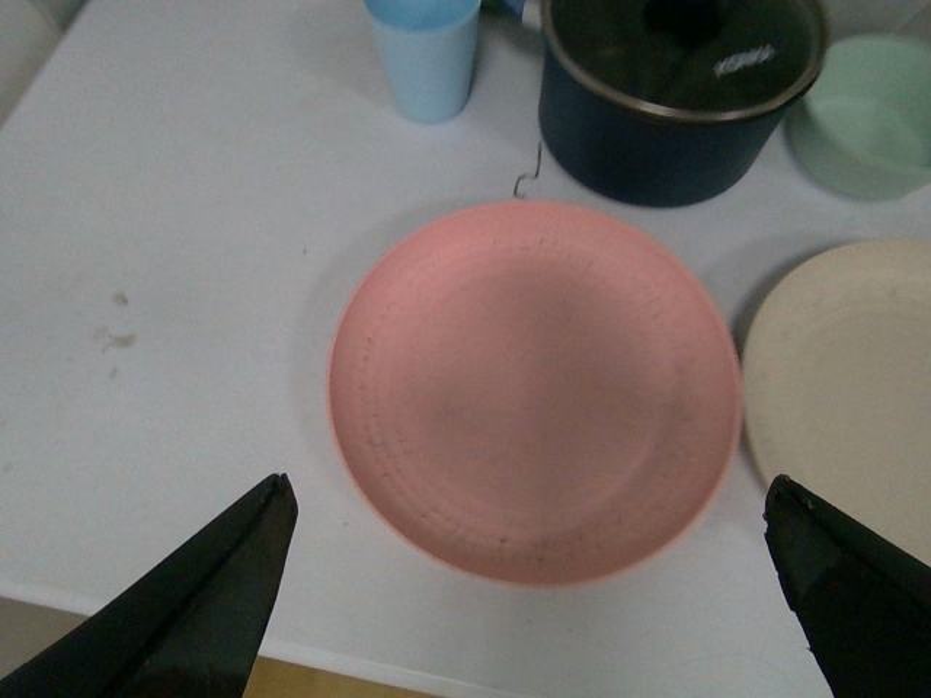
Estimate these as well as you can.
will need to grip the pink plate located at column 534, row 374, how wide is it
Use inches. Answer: 9.3 in.
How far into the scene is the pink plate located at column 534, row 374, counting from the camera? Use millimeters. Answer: 371 mm.
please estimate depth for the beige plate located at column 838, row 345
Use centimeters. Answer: 37.5 cm.
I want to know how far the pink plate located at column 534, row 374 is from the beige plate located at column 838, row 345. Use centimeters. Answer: 20.0 cm.
